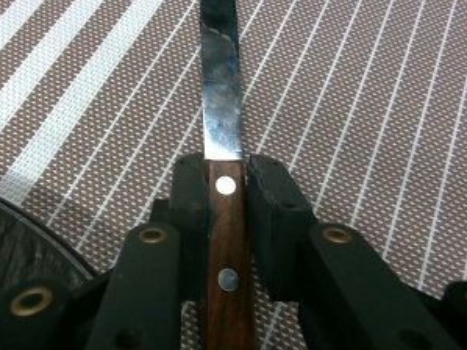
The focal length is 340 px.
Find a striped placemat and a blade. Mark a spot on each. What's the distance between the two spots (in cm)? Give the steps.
Striped placemat: pixel (33, 71), depth ≈ 13.1 cm
Blade: pixel (219, 44), depth ≈ 11.1 cm
Offset across the image ≈ 7.1 cm
Depth offset = 13.1 - 11.1 = 2.0 cm
Straight-line distance = √(offset across the image² + depth offset²) = √(7.1² + 2.0²) = 7.4 cm
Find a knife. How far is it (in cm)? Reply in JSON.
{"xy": [228, 324], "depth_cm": 8.0}
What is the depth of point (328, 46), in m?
0.140
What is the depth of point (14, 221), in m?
0.086
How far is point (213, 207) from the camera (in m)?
0.090
